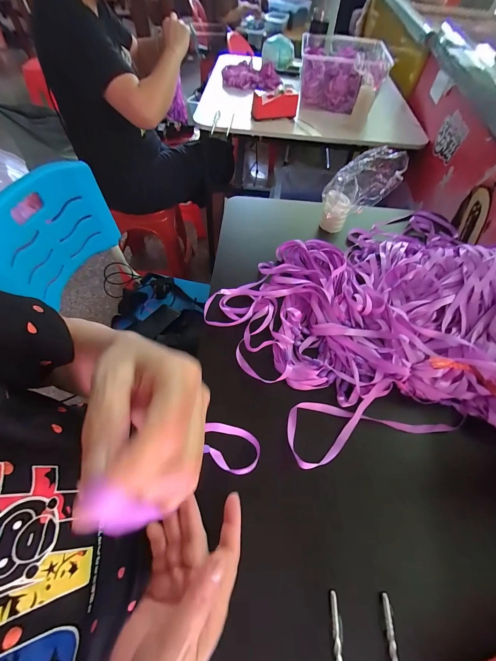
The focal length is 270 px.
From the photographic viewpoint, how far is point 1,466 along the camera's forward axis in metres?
0.178

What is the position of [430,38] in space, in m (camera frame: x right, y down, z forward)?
(0.796, -1.275, 1.173)

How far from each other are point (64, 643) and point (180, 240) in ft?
5.517

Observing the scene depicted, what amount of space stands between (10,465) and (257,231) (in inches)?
26.26

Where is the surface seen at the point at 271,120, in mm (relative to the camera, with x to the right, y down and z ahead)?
(90, -791, 1014)

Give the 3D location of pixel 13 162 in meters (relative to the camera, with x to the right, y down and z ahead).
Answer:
(-1.515, -1.089, 1.738)

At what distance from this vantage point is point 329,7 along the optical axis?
1189 millimetres

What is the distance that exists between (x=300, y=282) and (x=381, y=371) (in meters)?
0.182

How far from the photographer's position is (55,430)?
8.71 inches

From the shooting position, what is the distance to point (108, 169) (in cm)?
114.3

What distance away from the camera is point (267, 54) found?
1.429m

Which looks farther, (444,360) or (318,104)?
(318,104)

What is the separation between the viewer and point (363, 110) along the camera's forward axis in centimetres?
104.0

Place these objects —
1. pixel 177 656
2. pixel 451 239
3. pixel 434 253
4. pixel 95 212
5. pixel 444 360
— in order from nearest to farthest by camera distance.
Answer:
pixel 177 656, pixel 444 360, pixel 434 253, pixel 451 239, pixel 95 212

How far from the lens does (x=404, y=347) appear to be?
0.363 m

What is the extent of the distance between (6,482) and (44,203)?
2.109ft

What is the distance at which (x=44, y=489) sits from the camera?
0.647 feet

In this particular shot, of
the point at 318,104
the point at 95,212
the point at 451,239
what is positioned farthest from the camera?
the point at 318,104

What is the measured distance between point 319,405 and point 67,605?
295 millimetres

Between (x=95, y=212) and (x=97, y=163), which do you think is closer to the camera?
(x=95, y=212)

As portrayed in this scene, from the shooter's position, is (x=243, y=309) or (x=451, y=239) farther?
(x=451, y=239)

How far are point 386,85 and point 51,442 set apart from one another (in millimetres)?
1795

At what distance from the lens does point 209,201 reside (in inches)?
50.03
